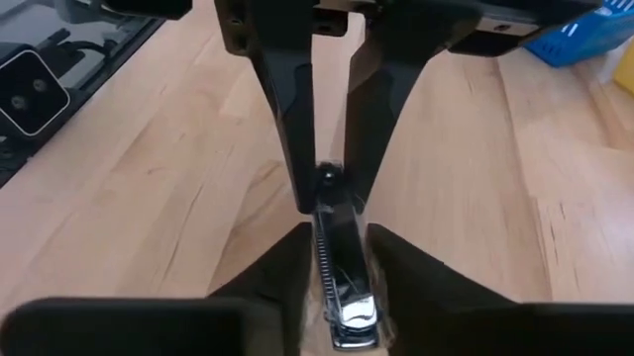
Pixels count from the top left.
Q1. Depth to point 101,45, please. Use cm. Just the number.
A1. 27.7

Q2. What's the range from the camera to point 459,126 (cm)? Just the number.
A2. 25.5

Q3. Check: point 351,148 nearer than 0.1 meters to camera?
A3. No.

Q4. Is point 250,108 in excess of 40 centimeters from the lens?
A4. No.

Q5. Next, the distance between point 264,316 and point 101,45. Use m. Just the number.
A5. 0.321

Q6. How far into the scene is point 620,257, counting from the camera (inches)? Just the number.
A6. 7.6

